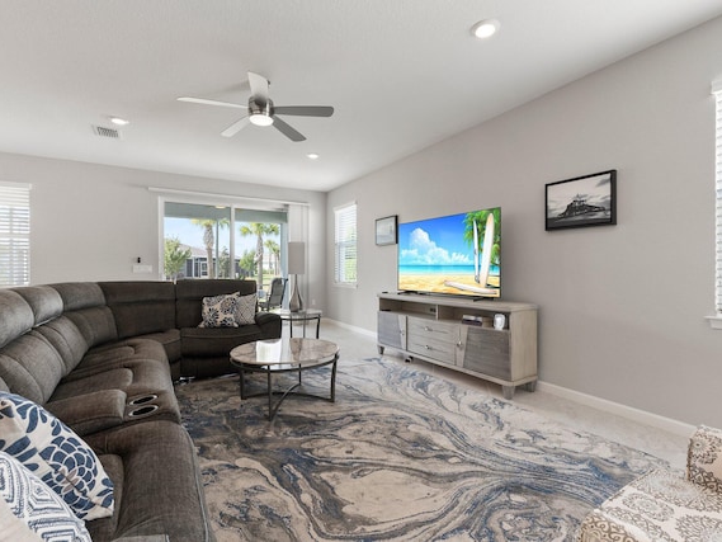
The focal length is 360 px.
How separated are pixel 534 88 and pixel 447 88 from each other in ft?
2.41

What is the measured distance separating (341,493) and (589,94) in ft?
10.7

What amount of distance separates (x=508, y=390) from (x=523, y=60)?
99.4 inches

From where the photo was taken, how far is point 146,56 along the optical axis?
102 inches

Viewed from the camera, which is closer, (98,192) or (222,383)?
(222,383)

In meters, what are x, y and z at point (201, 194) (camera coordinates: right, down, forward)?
(-2.61, -1.24, 5.92)

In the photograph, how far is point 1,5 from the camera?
2076 mm

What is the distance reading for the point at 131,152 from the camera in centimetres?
480

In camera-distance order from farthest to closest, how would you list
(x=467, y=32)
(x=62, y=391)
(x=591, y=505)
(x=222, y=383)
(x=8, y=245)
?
(x=8, y=245) → (x=222, y=383) → (x=467, y=32) → (x=62, y=391) → (x=591, y=505)

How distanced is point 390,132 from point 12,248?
17.1 feet

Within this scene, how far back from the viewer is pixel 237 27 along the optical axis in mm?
2273

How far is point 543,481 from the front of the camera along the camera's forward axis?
1.81 m

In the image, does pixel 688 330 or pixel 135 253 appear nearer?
pixel 688 330

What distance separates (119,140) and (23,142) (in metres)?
1.21

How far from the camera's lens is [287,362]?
8.04ft

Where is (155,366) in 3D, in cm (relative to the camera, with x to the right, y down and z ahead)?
(-132, 61, 232)

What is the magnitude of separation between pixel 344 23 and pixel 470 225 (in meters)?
2.03

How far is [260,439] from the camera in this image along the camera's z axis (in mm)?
2249

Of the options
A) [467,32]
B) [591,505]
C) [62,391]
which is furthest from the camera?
[467,32]

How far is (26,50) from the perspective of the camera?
8.16ft

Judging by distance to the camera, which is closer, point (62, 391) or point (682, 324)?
point (62, 391)

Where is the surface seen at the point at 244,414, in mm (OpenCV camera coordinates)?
(-844, 1037, 2622)

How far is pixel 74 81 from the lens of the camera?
293cm
